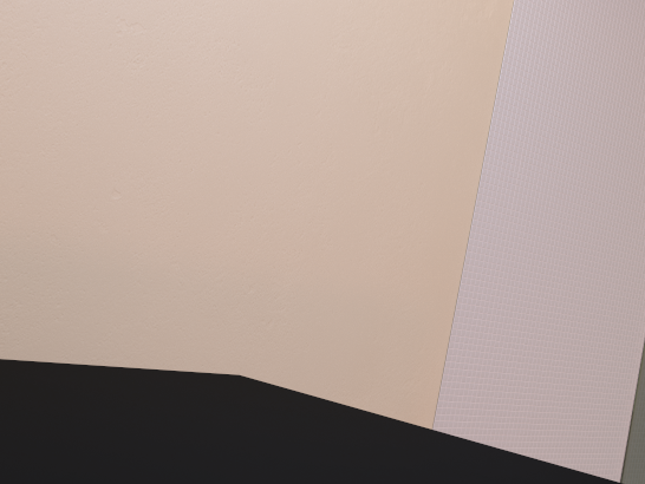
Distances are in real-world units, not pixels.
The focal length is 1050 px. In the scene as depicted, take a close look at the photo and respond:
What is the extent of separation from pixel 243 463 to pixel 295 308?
4.45 feet

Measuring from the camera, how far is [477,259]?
2.90 m

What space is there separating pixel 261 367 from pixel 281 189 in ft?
1.34

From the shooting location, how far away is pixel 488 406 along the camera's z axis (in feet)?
9.88

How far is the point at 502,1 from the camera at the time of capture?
9.43ft

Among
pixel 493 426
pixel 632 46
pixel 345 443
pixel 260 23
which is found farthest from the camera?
pixel 632 46

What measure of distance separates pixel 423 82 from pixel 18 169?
1148 mm

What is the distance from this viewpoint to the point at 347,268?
2.54m

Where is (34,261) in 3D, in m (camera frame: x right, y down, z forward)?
(-0.54, 0.04, 1.95)

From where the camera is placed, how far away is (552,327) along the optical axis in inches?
126

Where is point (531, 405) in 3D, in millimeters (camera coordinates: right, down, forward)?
(627, 491, 3165)

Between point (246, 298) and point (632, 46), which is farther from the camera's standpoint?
point (632, 46)

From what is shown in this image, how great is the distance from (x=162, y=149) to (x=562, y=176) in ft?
4.82

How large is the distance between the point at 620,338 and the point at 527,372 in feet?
1.74

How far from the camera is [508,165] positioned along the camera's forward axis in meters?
2.95

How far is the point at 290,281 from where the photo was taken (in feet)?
7.92

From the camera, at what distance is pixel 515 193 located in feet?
9.81

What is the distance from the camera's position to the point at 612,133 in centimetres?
333

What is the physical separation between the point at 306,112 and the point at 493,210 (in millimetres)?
767

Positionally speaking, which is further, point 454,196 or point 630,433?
point 630,433

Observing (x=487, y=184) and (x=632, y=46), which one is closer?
(x=487, y=184)

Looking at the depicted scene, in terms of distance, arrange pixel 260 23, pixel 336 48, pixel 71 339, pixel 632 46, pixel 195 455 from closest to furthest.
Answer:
pixel 195 455, pixel 71 339, pixel 260 23, pixel 336 48, pixel 632 46

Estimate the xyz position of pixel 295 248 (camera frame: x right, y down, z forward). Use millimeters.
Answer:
(-61, 14, 2415)
